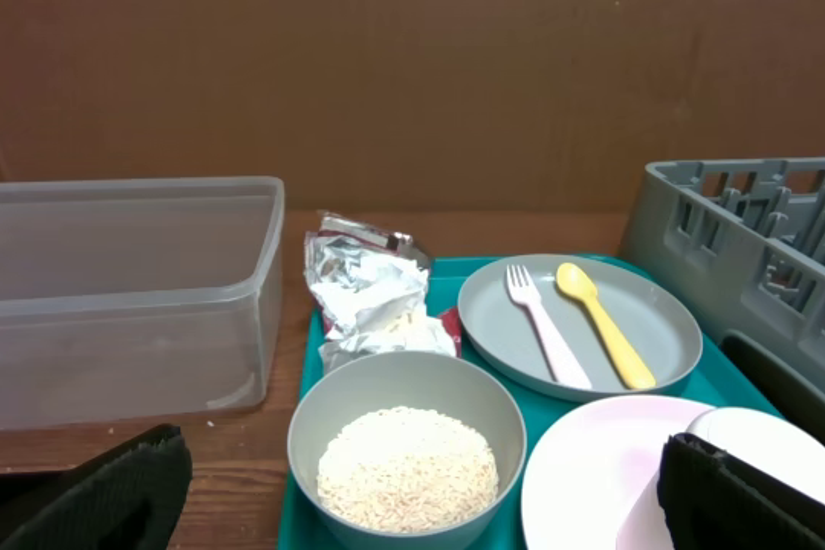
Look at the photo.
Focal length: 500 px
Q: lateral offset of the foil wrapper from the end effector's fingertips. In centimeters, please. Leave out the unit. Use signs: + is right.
-4.6
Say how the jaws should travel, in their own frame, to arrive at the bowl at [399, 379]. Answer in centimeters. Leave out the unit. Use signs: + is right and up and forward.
(-1.7, -11.7, 17.4)
